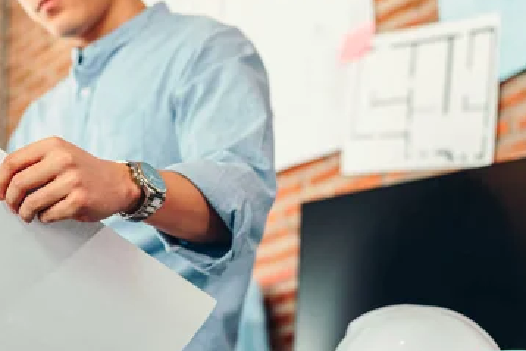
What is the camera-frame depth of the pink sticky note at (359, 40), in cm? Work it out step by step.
Edges: (371, 22), (342, 61)
Actual size across the line of sight ≈ 12.6 cm
Size in pixels = sqrt((371 - 342)^2 + (61 - 22)^2) = 49 px
Focal length ≈ 1120 px
Distance from the camera = focal length * actual size / size in pixels = 1120 * 12.6 / 49 = 288.0 cm
